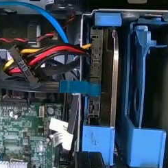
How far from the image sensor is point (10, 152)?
12.91 inches

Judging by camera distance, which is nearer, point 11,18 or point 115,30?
point 115,30

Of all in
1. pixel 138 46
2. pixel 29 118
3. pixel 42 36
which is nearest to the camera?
pixel 138 46

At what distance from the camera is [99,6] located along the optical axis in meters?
0.18

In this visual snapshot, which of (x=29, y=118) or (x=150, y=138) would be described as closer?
(x=150, y=138)

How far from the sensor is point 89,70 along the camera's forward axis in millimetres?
180

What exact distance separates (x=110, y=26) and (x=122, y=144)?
87 millimetres

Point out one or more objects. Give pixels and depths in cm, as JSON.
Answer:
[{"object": "blue-railed silver-grey disk", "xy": [105, 88], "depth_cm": 18.3}]

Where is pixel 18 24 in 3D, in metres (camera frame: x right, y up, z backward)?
(-0.055, 0.050, -0.224)

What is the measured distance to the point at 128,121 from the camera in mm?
197

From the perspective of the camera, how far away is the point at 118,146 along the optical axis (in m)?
0.21

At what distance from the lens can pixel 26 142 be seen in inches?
12.80

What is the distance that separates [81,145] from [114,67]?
0.196ft

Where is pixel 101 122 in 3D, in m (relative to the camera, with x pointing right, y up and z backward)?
(0.011, -0.026, -0.184)

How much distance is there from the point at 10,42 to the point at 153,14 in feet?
0.38

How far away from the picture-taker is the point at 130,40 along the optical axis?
207 mm

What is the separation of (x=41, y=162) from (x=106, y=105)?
0.590ft

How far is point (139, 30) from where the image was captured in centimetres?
19.1
